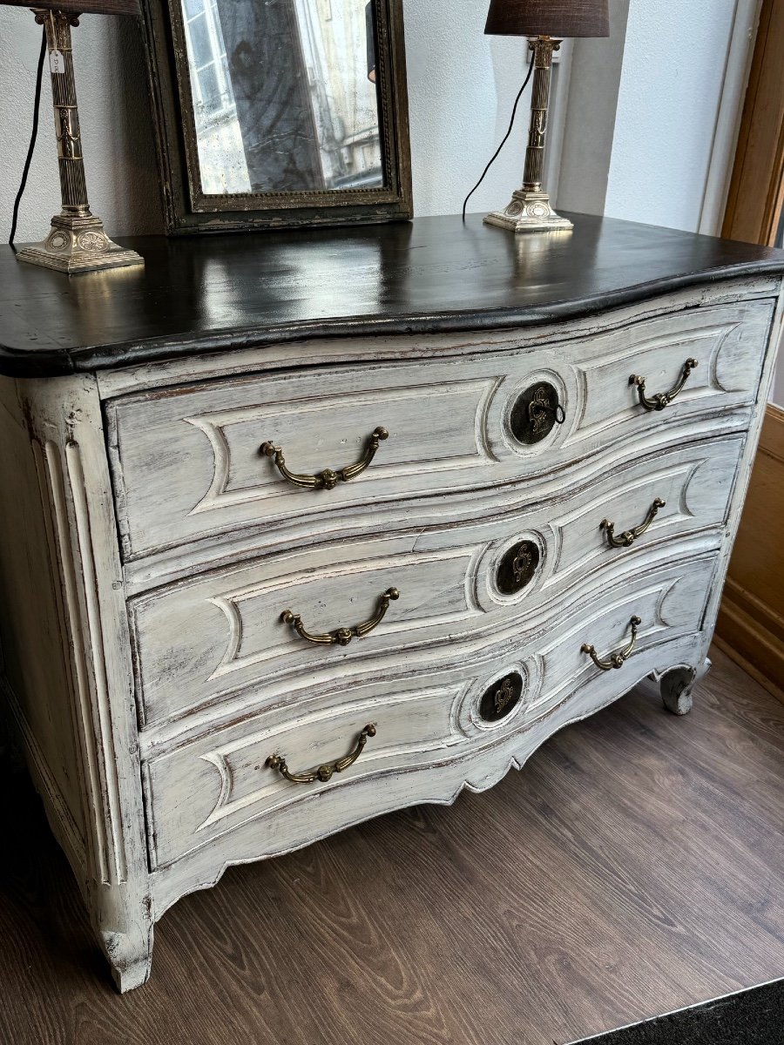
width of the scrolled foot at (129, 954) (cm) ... 9.7
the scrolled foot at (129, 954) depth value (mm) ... 2112
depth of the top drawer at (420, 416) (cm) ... 201.9
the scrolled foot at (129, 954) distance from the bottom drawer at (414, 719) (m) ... 0.561
